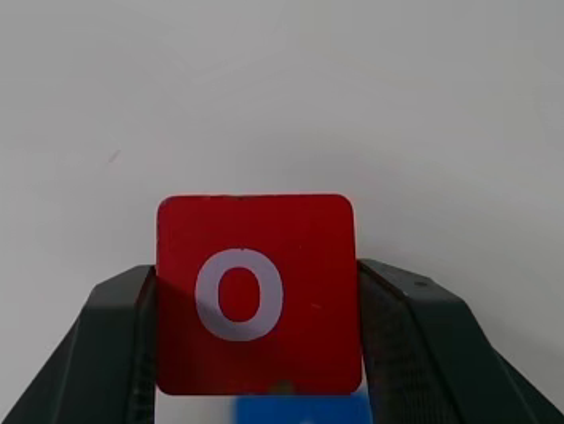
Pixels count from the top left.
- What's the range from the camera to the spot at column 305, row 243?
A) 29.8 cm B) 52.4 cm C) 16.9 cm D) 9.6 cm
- D)
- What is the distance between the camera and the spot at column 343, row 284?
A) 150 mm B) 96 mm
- B)
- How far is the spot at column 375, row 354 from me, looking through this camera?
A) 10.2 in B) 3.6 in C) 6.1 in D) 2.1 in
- B)
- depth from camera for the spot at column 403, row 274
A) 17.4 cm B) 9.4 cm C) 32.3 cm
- B)
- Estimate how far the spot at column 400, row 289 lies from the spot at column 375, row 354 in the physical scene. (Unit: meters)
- 0.012 m.
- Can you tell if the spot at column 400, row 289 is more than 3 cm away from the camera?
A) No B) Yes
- B)
